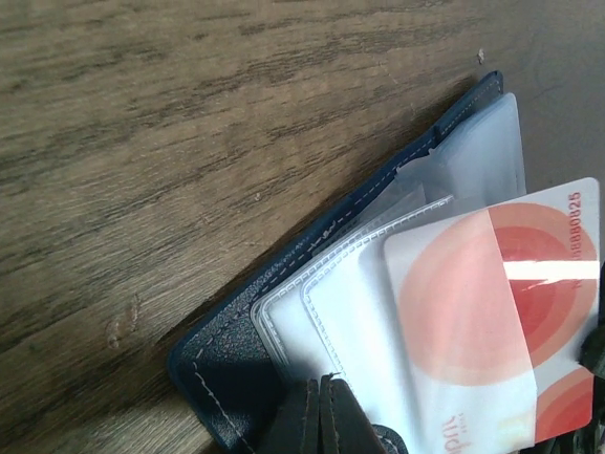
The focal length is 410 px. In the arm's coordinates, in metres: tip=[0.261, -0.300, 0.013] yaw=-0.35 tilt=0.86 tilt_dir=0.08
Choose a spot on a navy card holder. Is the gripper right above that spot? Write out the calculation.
Navy card holder: at (223, 367)
Going straight down, the gripper lands at: (297, 395)
Error right in the image ≈ -0.022 m
Error up in the image ≈ 0.014 m
Image right, in the arm's axes = (cos(yaw), sin(yaw)) = (cos(-0.35), sin(-0.35)) = (0.939, -0.343)
Image up, in the arm's axes = (-sin(yaw), cos(yaw)) = (0.343, 0.939)
Move = error right * image right + error up * image up = -0.022 * (0.939, -0.343) + 0.014 * (0.343, 0.939) = (-0.016, 0.021) m
New position = tip + move = (0.261, -0.300) + (-0.016, 0.021) = (0.245, -0.279) m
Length of the move = sqrt((-0.016)^2 + 0.021^2) = 0.026 m
Lined up (within 0.02 m)? 0.026 >= 0.02, so no
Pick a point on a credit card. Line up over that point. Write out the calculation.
Credit card: at (501, 304)
Going straight down, the gripper lands at: (297, 395)
Error right in the image ≈ 0.043 m
Error up in the image ≈ 0.020 m
Image right, in the arm's axes = (cos(yaw), sin(yaw)) = (cos(-0.35), sin(-0.35)) = (0.939, -0.343)
Image up, in the arm's axes = (-sin(yaw), cos(yaw)) = (0.343, 0.939)
Move = error right * image right + error up * image up = 0.043 * (0.939, -0.343) + 0.020 * (0.343, 0.939) = (0.047, 0.004) m
New position = tip + move = (0.261, -0.300) + (0.047, 0.004) = (0.308, -0.296) m
Length of the move = sqrt(0.047^2 + 0.004^2) = 0.047 m
Lined up before the move (within 0.02 m)? 0.047 >= 0.02, so no
